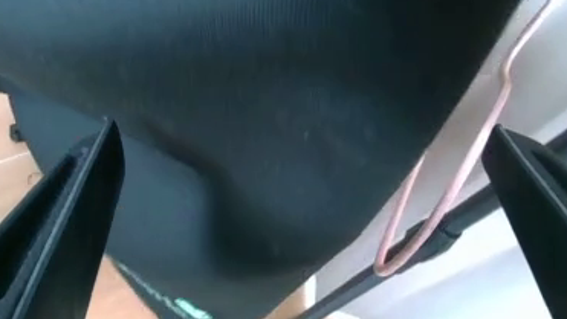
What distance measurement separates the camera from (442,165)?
0.799 meters

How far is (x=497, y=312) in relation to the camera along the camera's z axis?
31.38 inches

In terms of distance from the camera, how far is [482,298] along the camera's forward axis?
32.87 inches

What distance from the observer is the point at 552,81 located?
59.2cm

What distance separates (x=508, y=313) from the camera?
30.52 inches

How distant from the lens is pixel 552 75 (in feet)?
1.943

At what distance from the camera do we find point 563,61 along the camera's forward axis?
1.900 ft

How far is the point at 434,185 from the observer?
2.692 ft
